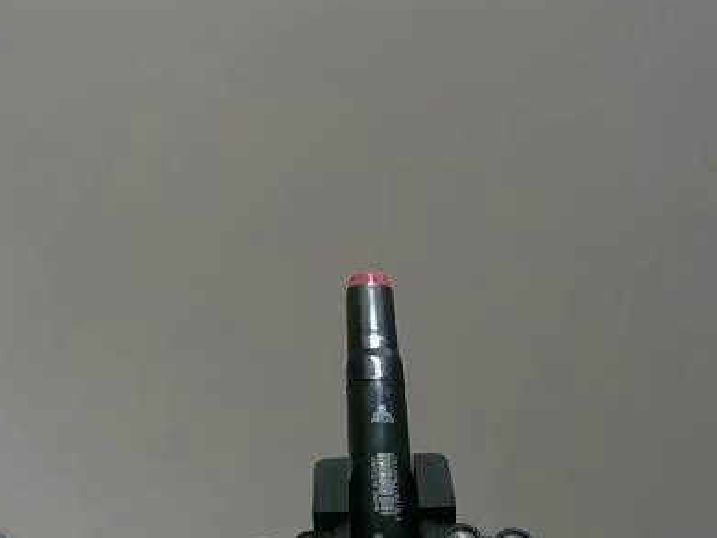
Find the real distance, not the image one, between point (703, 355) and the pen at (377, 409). 13.0 cm
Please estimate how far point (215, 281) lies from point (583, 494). 18.4 cm
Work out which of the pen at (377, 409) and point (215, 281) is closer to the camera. The pen at (377, 409)
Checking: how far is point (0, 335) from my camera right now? 41.6 cm
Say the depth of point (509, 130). 26.8 cm
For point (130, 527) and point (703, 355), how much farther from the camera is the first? 13.1 cm
